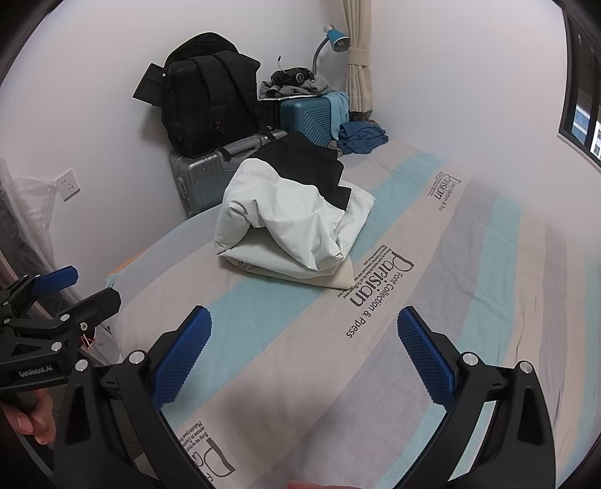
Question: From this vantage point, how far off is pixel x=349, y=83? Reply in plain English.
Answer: Pixel x=349, y=83 sits 87.0 cm from the camera.

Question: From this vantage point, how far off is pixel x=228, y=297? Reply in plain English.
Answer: Pixel x=228, y=297 sits 41.3 cm from the camera.

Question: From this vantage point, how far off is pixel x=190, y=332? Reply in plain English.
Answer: Pixel x=190, y=332 sits 8.6 cm from the camera.

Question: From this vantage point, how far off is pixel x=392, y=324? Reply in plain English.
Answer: Pixel x=392, y=324 sits 38.5 cm from the camera.

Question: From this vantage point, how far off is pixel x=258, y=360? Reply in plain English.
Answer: Pixel x=258, y=360 sits 33.0 cm from the camera.

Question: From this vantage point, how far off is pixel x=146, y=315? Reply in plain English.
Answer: Pixel x=146, y=315 sits 36.5 cm from the camera.

